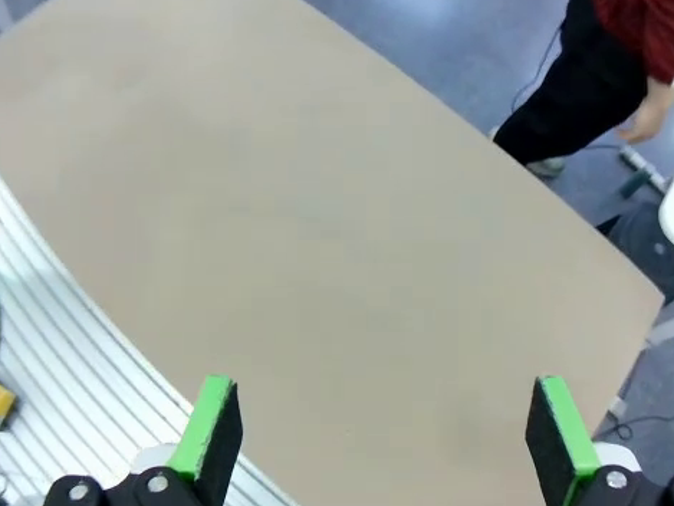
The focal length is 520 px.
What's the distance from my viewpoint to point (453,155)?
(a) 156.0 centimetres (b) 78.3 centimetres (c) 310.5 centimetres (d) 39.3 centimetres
b
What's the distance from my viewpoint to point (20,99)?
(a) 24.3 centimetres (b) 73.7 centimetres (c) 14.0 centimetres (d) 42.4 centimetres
b
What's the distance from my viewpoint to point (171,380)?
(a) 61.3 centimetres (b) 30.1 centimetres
a
